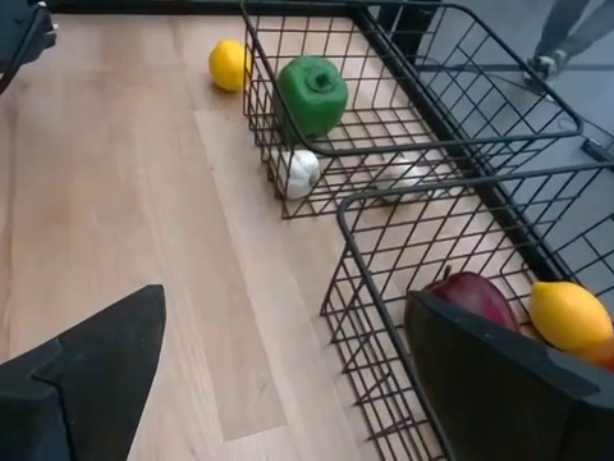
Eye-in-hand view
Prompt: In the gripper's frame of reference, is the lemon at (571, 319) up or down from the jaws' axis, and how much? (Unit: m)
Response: 0.133 metres down

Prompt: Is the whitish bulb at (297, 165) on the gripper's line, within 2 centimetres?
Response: no

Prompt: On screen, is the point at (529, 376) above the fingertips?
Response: no

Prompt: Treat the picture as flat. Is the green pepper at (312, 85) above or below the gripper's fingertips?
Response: above

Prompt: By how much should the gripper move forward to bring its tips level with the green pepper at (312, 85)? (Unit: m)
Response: approx. 0.359 metres

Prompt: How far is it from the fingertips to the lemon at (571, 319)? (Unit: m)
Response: approx. 0.356 metres

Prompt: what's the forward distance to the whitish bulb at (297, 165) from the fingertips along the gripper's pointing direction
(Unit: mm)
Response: approx. 298 millimetres

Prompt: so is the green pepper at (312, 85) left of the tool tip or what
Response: no

